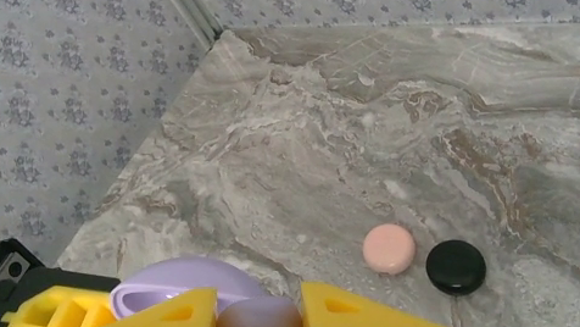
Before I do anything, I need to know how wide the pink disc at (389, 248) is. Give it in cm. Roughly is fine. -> Around 5 cm, I'd say.
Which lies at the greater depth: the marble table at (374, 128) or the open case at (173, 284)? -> It's the marble table.
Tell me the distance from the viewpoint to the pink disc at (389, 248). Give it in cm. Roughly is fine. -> That's 45 cm.
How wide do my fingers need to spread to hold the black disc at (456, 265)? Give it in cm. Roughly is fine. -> Roughly 5 cm.
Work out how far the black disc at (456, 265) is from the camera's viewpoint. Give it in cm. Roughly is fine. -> Somewhere near 41 cm.
